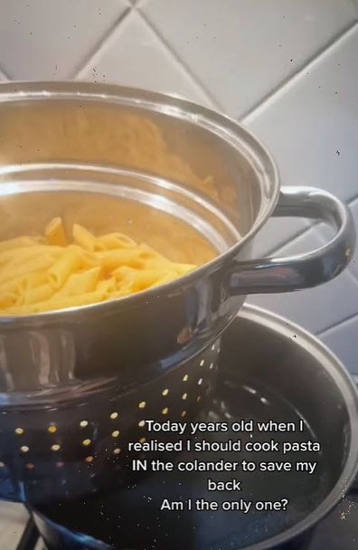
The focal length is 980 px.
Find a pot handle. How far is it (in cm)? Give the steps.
Pixel: (304, 262)
Opposite edges: (233, 294), (345, 205)
Apparent size = √((345 - 233)² + (294 - 205)²) = 143 px
Physical size ≈ 10.8 cm
Distance = focal length · physical size / apparent size = 980 · 10.8 / 143 = 74.0 cm
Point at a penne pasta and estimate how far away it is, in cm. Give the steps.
Pixel: (80, 282)
Opposite edges: (60, 293), (99, 272)
Apparent size = √((99 - 60)² + (293 - 272)²) = 44 px
Physical size ≈ 3.8 cm
Distance = focal length · physical size / apparent size = 980 · 3.8 / 44 = 84.6 cm
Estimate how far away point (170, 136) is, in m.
0.894
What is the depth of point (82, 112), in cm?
90.5
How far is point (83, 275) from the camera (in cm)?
84.4
